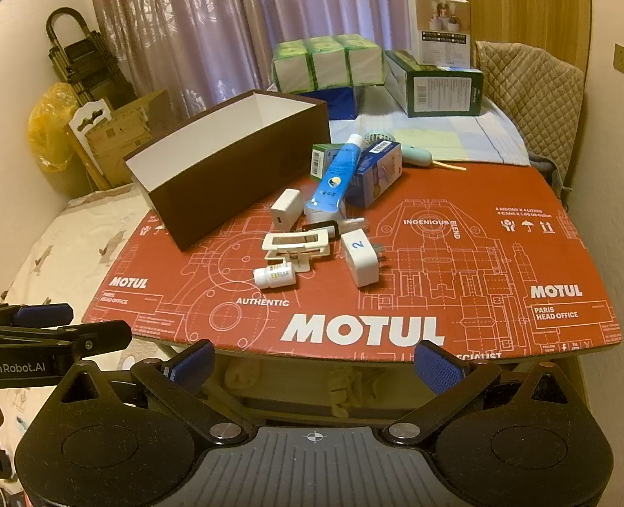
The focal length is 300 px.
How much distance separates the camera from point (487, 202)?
0.432 meters

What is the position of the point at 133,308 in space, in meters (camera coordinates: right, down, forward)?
(-0.263, 0.077, 0.389)

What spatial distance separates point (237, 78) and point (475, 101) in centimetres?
148.5

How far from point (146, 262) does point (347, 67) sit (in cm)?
57.5

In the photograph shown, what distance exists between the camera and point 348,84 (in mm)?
627

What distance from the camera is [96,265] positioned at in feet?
3.039

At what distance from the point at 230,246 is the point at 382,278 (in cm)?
22.6

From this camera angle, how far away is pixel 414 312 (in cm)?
32.4

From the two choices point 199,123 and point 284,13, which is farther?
point 284,13

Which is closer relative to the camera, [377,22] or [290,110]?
[290,110]

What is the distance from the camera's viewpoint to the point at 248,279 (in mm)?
396

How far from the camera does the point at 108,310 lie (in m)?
0.394

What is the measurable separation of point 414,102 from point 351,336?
0.592 meters

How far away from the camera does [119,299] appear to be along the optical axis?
16.01 inches

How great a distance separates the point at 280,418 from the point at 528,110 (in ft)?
3.795

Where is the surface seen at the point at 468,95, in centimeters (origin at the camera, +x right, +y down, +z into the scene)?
(38.1, -39.6, 61.0)

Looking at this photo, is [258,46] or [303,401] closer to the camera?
[303,401]

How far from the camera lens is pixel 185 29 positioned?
1.343 meters

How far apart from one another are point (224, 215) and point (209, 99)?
1636mm

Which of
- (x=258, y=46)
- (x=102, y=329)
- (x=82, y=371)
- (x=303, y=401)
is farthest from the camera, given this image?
(x=258, y=46)

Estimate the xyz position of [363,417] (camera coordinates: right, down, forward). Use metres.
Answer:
(0.113, 0.359, 0.595)

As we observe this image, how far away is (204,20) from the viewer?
1307 mm

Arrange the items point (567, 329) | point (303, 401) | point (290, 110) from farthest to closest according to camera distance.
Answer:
point (303, 401) > point (290, 110) > point (567, 329)
